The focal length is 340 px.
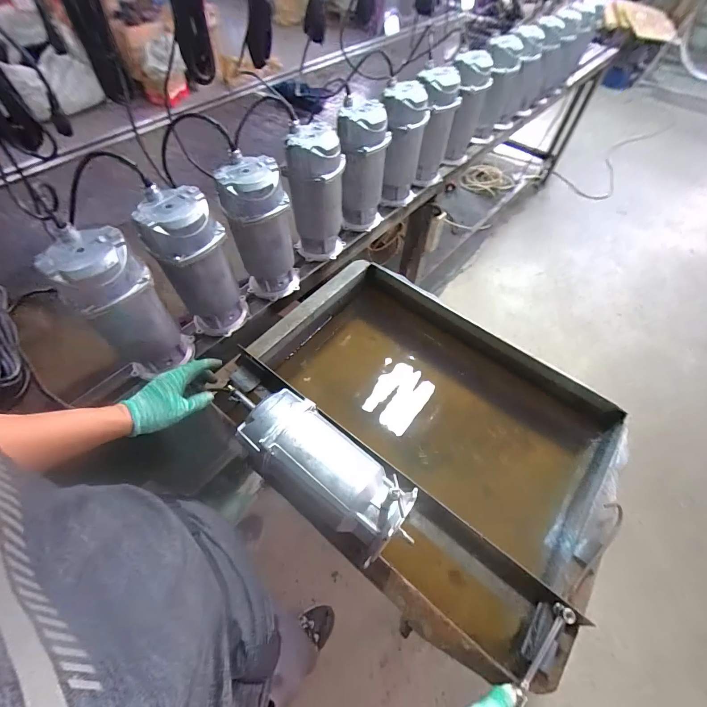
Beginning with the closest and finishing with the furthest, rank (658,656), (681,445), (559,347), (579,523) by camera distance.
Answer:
(579,523), (658,656), (681,445), (559,347)

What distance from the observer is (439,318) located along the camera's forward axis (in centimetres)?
93.9

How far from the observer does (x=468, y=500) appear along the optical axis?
2.536ft

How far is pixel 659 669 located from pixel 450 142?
2.028m

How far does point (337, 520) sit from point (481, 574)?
268 millimetres

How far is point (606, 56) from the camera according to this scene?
6.336 feet

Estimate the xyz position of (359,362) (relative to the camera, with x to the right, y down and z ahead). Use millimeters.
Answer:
(18, 26, 1016)

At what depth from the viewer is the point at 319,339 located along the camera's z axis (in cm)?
101.7

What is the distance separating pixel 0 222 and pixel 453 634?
1.662 m

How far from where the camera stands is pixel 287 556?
1.272 m

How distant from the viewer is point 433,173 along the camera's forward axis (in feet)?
3.918

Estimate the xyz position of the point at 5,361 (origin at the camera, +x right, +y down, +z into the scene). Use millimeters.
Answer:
(-743, 17, 734)

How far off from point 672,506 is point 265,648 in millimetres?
1952

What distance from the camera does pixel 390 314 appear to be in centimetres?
102.7

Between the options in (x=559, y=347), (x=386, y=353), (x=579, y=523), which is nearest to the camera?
(x=579, y=523)

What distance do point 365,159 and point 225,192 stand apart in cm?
39.5

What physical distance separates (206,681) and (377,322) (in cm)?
87.0

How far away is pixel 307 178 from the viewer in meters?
0.780

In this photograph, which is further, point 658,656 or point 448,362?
point 658,656

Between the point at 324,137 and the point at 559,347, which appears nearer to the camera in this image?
the point at 324,137

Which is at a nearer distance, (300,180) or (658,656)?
(300,180)

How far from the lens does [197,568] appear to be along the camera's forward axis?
1.107 ft

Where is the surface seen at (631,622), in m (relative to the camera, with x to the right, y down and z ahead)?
(1.079, 1.043, 1.335)
